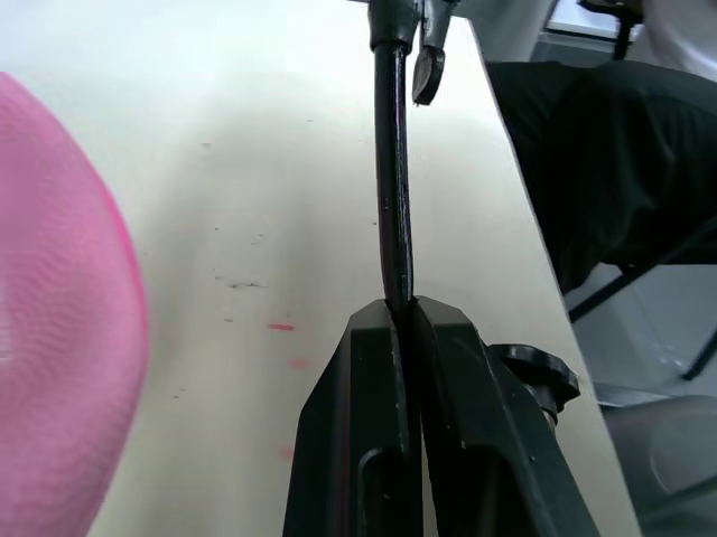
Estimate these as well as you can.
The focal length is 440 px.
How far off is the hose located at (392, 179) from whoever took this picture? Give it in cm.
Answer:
9.2 cm
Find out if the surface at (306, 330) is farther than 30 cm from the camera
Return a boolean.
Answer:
false
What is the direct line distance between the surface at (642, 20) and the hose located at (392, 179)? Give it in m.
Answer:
1.131 m
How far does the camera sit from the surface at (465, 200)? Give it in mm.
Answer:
249 mm
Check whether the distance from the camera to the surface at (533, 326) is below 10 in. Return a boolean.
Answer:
true
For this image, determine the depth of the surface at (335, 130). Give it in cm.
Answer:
28.8 cm
